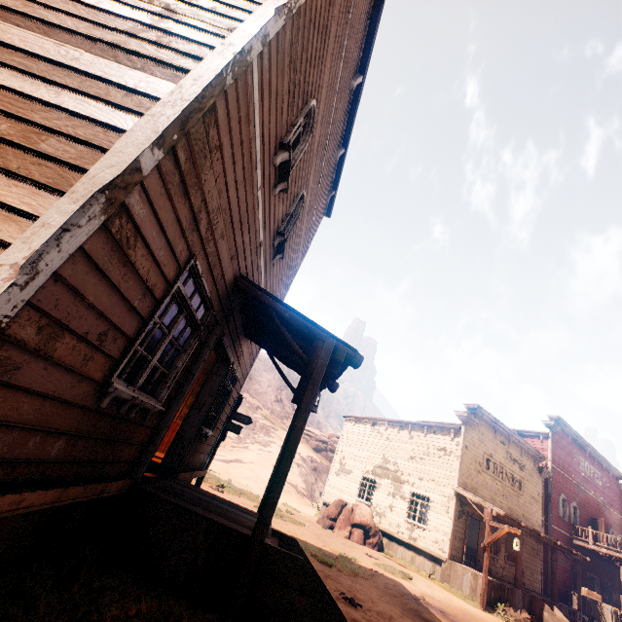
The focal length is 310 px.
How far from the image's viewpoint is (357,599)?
6.86m

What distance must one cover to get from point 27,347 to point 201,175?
1955 mm

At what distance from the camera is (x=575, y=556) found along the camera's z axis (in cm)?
1785

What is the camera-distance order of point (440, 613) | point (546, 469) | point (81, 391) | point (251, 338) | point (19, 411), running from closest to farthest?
point (19, 411)
point (81, 391)
point (251, 338)
point (440, 613)
point (546, 469)

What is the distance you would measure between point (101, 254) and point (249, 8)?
2.95m

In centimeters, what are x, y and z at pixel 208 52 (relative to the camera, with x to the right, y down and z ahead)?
(-90, -226, 273)

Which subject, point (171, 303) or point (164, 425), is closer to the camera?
point (171, 303)

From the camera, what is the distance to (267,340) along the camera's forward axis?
6778mm

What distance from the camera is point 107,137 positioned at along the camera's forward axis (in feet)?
6.99

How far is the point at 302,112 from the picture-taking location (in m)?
5.08

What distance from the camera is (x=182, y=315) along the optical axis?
12.4ft

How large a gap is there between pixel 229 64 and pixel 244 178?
133 cm

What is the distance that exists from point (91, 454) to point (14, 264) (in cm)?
211

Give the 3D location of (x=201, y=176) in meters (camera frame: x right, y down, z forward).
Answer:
(-1.03, -1.27, 2.95)

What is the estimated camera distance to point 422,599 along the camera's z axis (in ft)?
31.3

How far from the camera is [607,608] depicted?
18.2 metres

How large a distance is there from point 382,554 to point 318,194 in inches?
686

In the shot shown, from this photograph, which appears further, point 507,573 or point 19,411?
point 507,573

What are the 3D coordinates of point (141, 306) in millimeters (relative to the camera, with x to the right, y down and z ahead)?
(-1527, -43, 2801)

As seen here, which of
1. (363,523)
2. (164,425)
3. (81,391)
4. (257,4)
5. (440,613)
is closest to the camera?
(81,391)

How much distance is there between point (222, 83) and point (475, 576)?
19.2 meters

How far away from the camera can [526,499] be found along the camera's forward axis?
19.9 metres

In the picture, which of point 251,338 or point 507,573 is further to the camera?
point 507,573
